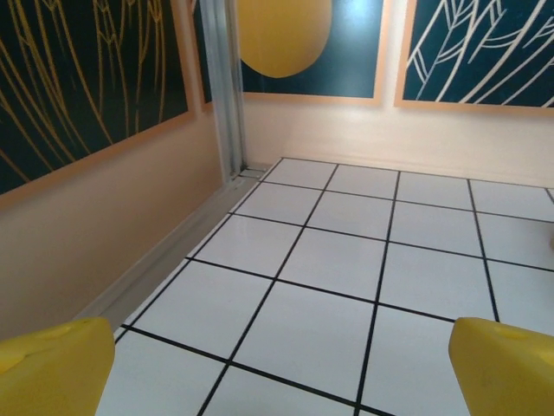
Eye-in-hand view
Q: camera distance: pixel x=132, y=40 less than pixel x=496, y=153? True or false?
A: true
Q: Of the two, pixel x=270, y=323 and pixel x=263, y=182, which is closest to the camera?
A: pixel x=270, y=323
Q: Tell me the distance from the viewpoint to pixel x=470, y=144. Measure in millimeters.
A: 494mm
